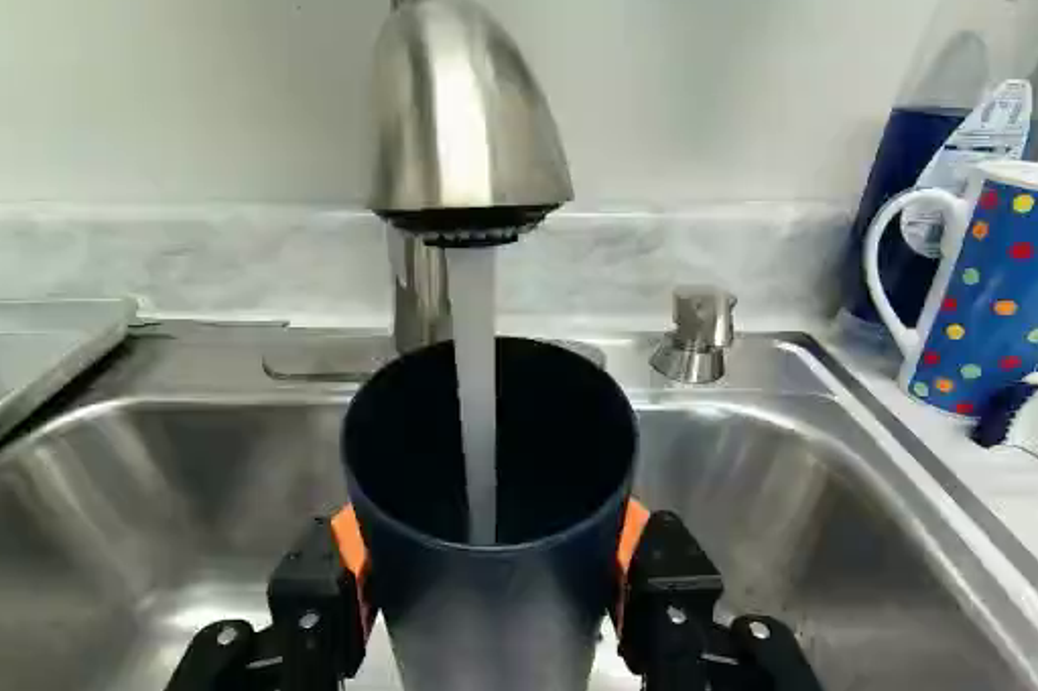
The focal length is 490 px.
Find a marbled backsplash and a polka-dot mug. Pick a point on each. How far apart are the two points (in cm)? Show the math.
Marbled backsplash: pixel (299, 265), depth ≈ 41.8 cm
Polka-dot mug: pixel (1030, 234), depth ≈ 25.0 cm
Offset across the image ≈ 45.3 cm
Depth offset = 41.8 − 25.0 = 16.8 cm
Straight-line distance = √(offset across the image² + depth offset²) = √(45.3² + 16.8²) = 48.3 cm
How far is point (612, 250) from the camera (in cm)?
40.2
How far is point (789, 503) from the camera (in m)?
0.32
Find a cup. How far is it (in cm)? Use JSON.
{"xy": [480, 681], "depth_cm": 11.2}
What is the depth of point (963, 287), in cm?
28.4
